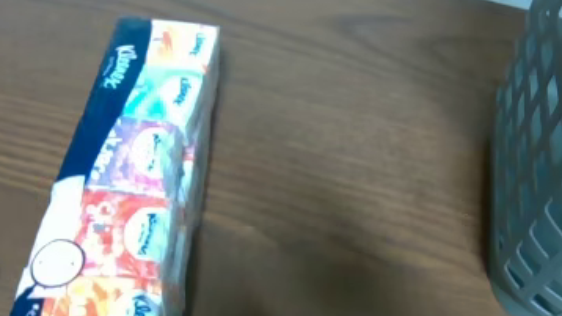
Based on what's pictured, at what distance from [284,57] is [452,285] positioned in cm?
25.0

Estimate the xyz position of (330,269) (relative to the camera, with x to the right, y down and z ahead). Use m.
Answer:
(0.034, 0.077, 0.344)

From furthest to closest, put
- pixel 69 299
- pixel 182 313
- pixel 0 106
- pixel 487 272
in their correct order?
1. pixel 0 106
2. pixel 487 272
3. pixel 182 313
4. pixel 69 299

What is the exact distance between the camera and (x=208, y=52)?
388 mm

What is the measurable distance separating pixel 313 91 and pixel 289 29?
0.083 m

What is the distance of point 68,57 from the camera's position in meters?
0.454

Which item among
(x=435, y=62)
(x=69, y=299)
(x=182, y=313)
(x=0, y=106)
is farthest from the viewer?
(x=435, y=62)

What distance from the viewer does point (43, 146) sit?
395mm

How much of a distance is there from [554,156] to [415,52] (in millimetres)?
270

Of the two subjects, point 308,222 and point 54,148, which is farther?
point 54,148

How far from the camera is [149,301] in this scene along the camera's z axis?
271mm

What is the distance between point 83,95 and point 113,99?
0.096m

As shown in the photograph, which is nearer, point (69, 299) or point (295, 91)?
point (69, 299)

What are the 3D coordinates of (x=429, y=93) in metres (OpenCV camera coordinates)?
(0.135, -0.058, 0.457)

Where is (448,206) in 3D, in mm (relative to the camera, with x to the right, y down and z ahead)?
(129, 37, 382)

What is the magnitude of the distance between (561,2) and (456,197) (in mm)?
167

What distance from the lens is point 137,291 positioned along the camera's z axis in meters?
0.272

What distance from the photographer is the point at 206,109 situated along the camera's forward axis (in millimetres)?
384

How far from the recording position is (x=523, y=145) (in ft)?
0.968

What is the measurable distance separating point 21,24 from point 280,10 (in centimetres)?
22.6

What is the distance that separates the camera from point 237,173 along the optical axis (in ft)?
1.279

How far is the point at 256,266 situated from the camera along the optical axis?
344 millimetres
